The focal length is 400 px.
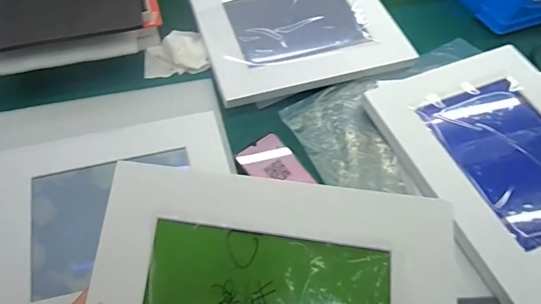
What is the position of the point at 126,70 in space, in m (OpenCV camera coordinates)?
(-0.227, -0.128, 0.588)

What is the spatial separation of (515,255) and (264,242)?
30.5cm

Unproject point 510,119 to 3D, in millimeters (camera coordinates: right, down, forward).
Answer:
(302, -44, 571)

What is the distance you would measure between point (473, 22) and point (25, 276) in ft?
2.508

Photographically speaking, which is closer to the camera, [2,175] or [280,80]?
[2,175]

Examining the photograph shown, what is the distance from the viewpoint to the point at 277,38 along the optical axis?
63.6 cm

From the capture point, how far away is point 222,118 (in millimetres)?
561

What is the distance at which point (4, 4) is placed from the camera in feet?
1.822

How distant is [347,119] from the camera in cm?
60.0

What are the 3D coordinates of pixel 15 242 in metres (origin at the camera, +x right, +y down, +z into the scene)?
(-0.298, 0.107, 0.427)

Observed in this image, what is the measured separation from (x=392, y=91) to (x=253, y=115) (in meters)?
0.194

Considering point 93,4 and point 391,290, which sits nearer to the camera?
point 391,290

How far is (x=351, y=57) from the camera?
2.065ft

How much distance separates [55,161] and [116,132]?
8.9cm

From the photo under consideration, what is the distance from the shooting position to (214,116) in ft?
1.822

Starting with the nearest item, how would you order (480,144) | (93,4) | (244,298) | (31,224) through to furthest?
(244,298) → (31,224) → (93,4) → (480,144)

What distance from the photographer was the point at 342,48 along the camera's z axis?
2.091ft

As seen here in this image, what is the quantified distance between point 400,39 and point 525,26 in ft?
0.677

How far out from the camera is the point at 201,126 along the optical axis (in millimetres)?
540

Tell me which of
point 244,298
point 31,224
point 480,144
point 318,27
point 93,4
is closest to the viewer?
point 244,298

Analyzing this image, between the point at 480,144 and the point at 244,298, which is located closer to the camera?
the point at 244,298

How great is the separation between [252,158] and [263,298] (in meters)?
0.235

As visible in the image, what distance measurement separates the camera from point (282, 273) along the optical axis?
0.353 meters
